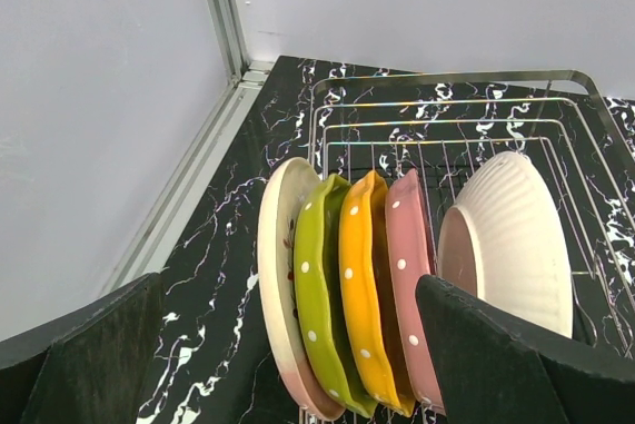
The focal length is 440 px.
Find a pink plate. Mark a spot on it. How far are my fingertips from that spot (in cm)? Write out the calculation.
Where the fingertips would meet: pixel (294, 288), depth ≈ 14.9 cm
Pink plate: pixel (407, 223), depth ≈ 28.7 cm
Forward = object depth - fingertip depth = 28.7 - 14.9 = 13.8 cm
Right of the fingertips ≈ 7.3 cm
Down from the fingertips ≈ -2.5 cm
Straight-line distance = √(forward² + right² + down²) = √(13.8² + 7.3² + (-2.5)²) = 15.8 cm
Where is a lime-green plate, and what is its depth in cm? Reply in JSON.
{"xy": [316, 269], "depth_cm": 27.5}
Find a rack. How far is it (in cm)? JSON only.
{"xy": [437, 125], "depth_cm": 60.1}
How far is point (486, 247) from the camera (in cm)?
28.7
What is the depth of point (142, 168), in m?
0.580
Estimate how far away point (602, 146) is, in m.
0.555
